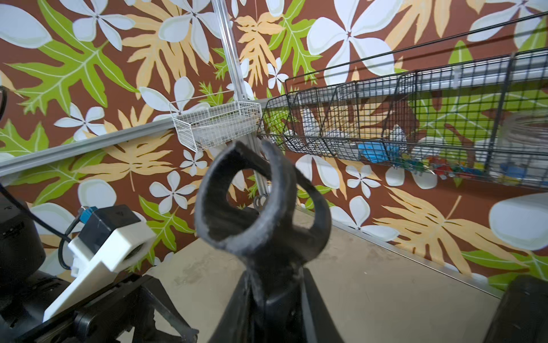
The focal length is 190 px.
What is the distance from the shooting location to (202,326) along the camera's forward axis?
439 mm

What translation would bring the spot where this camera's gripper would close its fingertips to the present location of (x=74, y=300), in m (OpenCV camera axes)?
(-0.170, 0.052, 0.069)

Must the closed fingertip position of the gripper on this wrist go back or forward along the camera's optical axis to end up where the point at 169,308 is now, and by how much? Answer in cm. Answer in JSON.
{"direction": "forward", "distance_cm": 10.6}

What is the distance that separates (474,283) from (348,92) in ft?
1.527

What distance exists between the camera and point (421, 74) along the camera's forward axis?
33.9cm

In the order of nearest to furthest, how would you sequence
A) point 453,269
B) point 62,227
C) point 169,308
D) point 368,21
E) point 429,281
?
1. point 169,308
2. point 368,21
3. point 429,281
4. point 453,269
5. point 62,227

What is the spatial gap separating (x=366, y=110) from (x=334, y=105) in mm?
86

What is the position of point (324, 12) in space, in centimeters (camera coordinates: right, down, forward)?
(11.9, -34.4, 44.8)

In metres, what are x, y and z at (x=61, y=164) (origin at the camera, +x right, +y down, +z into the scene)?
(-0.554, -0.016, 0.503)

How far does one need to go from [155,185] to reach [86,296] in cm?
53.8

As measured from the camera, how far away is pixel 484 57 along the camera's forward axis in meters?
0.298

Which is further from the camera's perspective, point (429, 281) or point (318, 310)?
point (429, 281)

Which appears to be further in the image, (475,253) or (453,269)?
(453,269)

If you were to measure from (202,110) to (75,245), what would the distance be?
59.1 centimetres

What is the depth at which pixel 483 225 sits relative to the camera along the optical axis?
1.251ft

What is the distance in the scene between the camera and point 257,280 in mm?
68

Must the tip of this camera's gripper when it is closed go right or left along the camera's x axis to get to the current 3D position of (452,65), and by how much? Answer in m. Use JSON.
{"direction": "right", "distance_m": 0.288}

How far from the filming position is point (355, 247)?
0.541 metres

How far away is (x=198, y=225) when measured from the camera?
6.7cm

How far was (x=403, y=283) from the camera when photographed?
428 mm

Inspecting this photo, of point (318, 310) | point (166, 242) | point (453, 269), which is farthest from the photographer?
point (166, 242)

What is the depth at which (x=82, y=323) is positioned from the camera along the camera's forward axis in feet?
0.516

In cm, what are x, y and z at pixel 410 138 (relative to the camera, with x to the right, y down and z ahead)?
(29.8, -6.6, 41.7)

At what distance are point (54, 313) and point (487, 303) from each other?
630 mm

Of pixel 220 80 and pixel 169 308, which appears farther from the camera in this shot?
pixel 220 80

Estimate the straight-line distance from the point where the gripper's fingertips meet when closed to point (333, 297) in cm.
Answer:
42.1

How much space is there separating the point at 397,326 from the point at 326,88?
49.0cm
